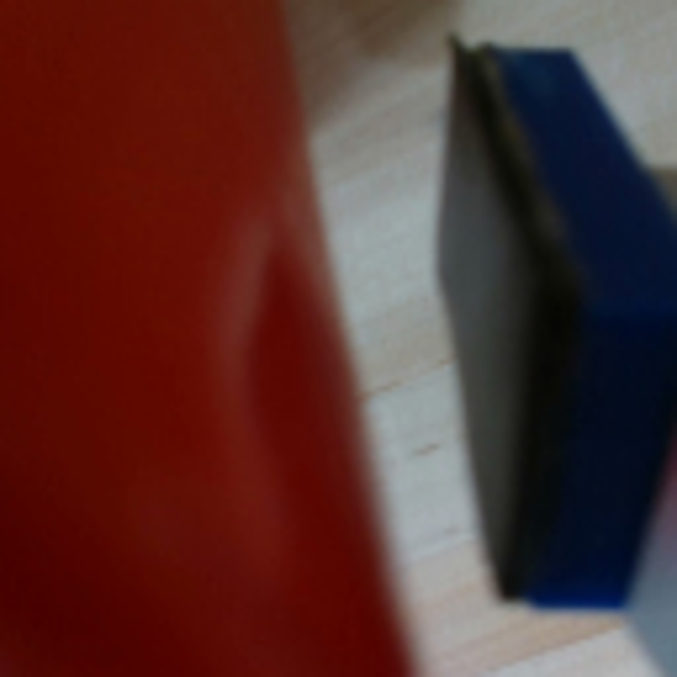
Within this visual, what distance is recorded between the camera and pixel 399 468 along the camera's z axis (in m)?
0.12

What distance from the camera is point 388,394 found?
0.11m

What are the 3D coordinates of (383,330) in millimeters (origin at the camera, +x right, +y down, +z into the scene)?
(7, -1, 103)

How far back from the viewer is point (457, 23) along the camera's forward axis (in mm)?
83

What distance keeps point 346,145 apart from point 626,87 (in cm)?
3.7

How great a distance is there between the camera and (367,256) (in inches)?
3.84

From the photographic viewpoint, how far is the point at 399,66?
0.280 ft

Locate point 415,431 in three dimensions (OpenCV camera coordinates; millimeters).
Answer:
(13, 12, 112)

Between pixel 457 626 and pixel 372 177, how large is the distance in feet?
0.25

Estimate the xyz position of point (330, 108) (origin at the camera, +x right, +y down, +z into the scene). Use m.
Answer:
(-0.001, -0.023, 0.087)

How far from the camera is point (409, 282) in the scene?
3.93 inches

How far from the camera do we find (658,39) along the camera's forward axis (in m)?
0.09

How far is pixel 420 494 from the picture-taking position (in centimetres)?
11.9

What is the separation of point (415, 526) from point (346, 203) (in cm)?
5.2

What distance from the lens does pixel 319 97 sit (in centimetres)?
8.7
